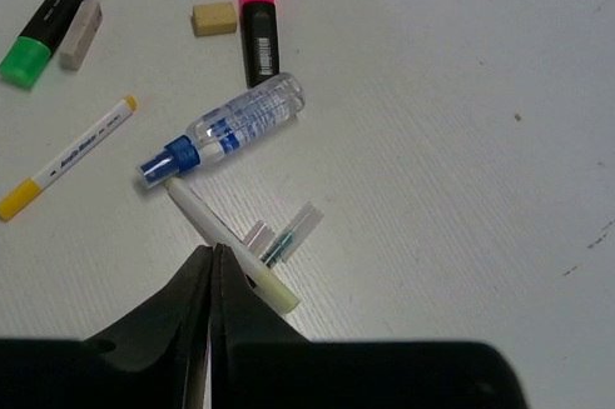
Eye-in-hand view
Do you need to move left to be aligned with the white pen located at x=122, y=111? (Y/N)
Y

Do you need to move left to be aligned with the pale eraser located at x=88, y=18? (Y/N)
Y

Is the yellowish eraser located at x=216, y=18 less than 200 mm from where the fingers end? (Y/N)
N

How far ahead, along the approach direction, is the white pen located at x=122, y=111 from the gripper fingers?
19.3 cm

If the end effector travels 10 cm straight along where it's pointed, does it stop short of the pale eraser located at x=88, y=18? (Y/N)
Y

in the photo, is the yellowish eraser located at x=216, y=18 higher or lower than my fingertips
higher

